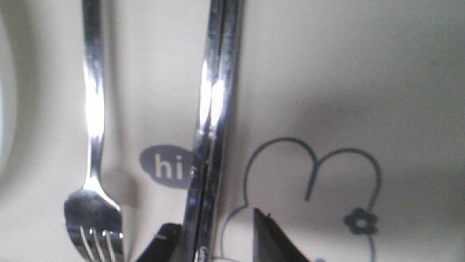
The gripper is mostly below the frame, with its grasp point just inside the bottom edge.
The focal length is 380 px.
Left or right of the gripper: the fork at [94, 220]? The answer is left.
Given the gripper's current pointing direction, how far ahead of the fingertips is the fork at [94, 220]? 1.1 inches from the fingertips.
